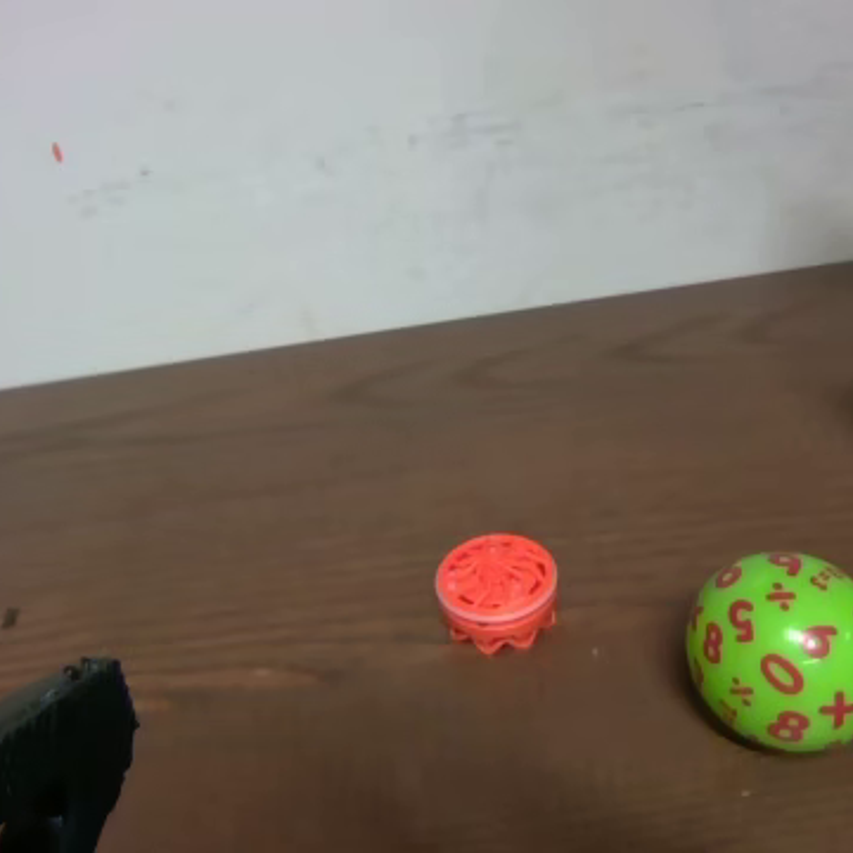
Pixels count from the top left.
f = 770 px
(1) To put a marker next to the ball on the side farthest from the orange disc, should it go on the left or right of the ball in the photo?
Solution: right
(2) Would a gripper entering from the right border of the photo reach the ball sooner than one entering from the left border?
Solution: yes
